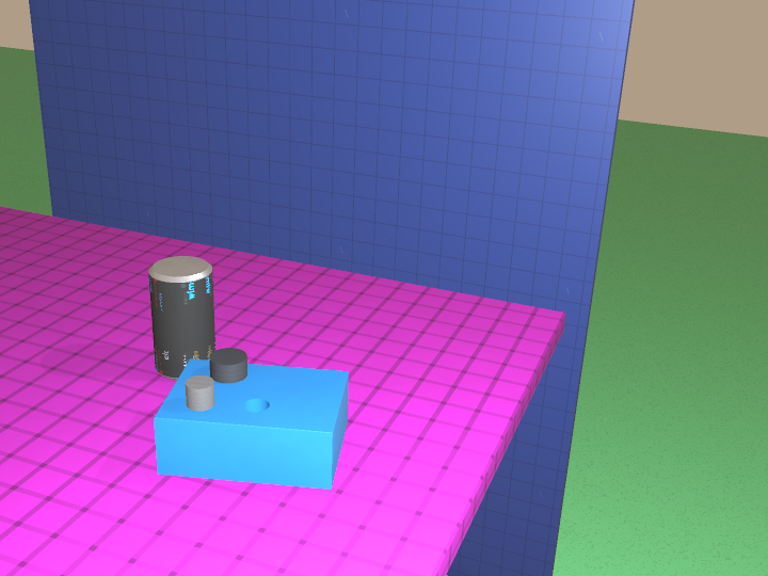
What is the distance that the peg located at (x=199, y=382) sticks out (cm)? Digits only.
2

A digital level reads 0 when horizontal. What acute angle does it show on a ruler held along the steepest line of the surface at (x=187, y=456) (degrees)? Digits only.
90

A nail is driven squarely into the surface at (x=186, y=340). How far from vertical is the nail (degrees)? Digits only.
90

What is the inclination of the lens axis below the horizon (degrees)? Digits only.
23

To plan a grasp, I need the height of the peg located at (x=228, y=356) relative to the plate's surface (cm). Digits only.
2

